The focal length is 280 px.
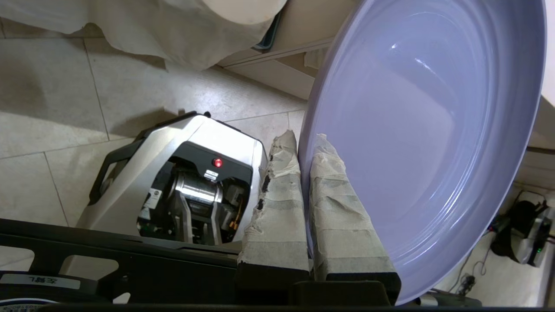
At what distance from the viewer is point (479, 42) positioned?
0.555 feet

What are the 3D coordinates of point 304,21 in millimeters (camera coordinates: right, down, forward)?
(52, -285, 576)

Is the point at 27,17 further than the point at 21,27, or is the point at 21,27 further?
the point at 21,27

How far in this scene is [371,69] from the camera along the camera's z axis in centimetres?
15.4

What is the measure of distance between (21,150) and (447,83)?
1104mm

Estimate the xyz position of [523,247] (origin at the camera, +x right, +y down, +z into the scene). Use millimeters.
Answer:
(2141, 762, 2470)

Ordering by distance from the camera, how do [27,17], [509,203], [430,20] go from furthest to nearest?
1. [509,203]
2. [27,17]
3. [430,20]

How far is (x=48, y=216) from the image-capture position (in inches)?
35.46

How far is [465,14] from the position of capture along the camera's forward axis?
0.523ft

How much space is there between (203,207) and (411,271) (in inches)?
31.43

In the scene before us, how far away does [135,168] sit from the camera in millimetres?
786

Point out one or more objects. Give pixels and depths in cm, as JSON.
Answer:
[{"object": "plate", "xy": [425, 130], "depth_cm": 18.1}]

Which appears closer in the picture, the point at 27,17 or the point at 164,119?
the point at 27,17

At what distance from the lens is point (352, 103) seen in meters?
0.16

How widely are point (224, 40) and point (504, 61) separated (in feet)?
1.95

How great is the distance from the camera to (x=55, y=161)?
2.913 feet

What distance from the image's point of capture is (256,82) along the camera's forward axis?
114.3cm

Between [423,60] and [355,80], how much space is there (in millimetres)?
47
